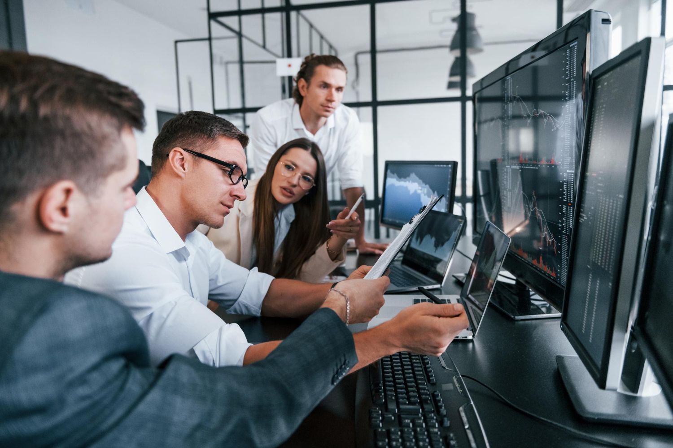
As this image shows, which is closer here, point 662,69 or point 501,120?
point 662,69

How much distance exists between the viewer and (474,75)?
443 cm

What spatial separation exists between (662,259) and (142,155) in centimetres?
637

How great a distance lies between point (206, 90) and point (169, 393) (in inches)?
290

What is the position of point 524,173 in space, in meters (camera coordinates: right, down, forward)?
(0.48, -0.13, 1.16)

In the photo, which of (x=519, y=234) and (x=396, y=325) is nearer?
(x=396, y=325)

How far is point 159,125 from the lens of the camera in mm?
6578

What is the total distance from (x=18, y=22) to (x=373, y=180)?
329 cm

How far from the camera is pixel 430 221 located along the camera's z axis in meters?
1.71

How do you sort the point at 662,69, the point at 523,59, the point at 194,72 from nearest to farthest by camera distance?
the point at 662,69, the point at 523,59, the point at 194,72

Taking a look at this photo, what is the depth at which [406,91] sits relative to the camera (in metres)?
4.61

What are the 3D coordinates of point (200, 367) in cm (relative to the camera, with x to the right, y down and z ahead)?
(-16, 17, 55)

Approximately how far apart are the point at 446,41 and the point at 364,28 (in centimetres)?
82

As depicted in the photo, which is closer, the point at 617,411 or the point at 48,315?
the point at 48,315

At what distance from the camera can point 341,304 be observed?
86 centimetres

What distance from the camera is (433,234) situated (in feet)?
5.42

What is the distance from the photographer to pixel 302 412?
0.61 meters

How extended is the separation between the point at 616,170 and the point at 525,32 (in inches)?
169

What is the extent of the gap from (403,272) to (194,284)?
0.81 meters

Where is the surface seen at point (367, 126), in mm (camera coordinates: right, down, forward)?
(320, -1005, 4664)

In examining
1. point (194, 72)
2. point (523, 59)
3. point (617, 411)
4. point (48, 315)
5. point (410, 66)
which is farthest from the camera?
point (194, 72)

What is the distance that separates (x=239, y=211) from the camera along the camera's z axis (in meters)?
1.95

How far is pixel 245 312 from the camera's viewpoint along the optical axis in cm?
136
